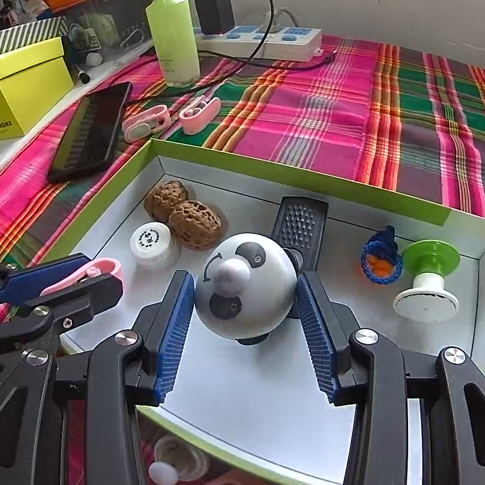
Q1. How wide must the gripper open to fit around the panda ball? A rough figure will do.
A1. Probably around 4 cm.

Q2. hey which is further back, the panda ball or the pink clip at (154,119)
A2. The pink clip is the more distant one.

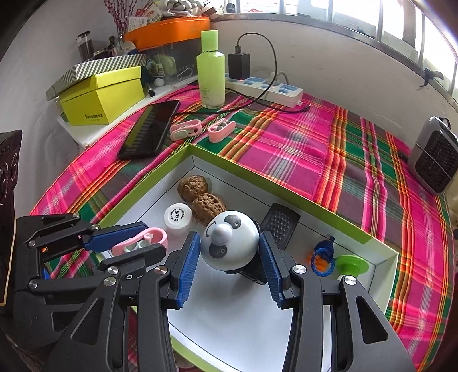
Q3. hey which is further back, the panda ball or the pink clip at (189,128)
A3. The pink clip is the more distant one.

